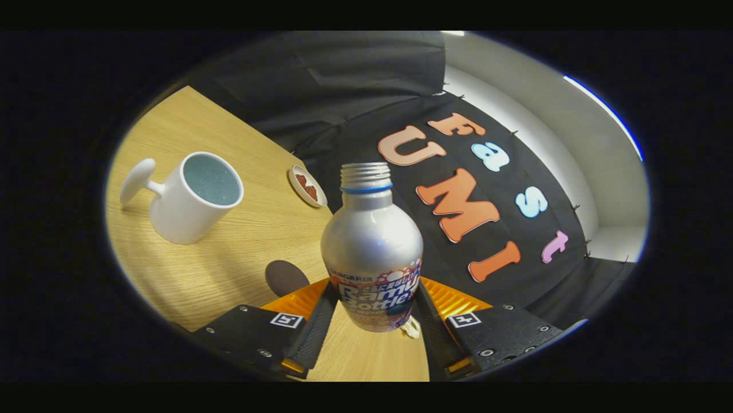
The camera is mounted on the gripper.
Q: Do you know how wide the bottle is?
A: Approx. 60 millimeters
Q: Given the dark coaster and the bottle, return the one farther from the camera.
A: The dark coaster
